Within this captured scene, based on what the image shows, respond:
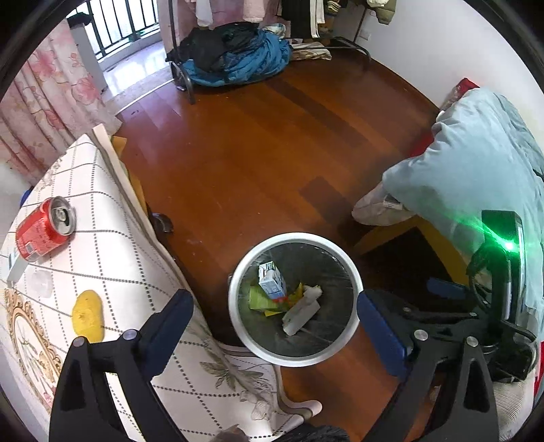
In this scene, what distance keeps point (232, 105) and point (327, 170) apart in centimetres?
54.8

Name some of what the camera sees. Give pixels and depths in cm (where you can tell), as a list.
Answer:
- blue-white milk carton (272, 279): 40.4 cm
- white round bin (238, 326): 32.4 cm
- table (112, 258): 18.3 cm
- red soda can (43, 230)
- yellow peel (87, 315)
- pale blue quilt (476, 170)

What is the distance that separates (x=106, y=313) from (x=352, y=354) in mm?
675

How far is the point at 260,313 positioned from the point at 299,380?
277 millimetres

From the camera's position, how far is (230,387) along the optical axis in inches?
6.40

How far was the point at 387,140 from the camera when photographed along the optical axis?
2.863 feet

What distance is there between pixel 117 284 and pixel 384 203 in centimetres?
44.9

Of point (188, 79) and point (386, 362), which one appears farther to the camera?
point (188, 79)

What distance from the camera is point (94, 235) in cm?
18.8

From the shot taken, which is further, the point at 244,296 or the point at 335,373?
the point at 335,373

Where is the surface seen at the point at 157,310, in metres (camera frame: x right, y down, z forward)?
(-0.116, 0.079, 0.176)

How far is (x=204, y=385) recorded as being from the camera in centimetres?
15.5

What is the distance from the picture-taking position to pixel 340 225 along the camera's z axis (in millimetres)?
701

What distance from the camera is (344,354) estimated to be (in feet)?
1.847

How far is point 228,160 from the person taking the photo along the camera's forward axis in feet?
2.442

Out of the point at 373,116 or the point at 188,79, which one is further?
the point at 373,116

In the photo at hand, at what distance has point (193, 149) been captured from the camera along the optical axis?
2.459ft

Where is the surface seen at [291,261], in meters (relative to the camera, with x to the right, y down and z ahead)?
(0.039, 0.068, 0.464)
